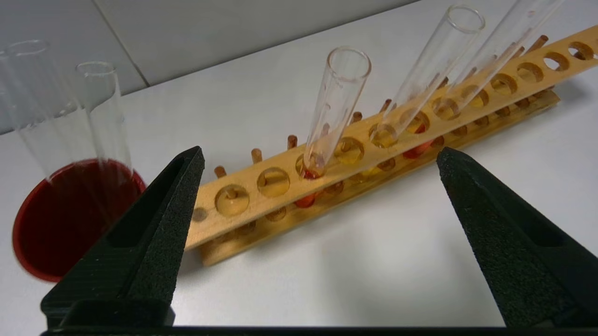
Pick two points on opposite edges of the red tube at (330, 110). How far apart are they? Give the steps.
Real size ≈ 1.8 cm
Endpoints: (316, 105), (350, 118)
Size in pixels = √((350 - 316)² + (118 - 105)²) = 36 px
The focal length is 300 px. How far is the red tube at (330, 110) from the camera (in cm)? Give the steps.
Distance = focal length · real size / size in pixels = 300 · 1.8 / 36 = 15.0 cm
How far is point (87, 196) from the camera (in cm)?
22.4
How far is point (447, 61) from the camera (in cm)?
15.3
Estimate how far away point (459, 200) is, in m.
0.11
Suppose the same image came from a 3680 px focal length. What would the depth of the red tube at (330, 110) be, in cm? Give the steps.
Distance = focal length · real size / size in pixels = 3680 · 1.8 / 36 = 184.0 cm
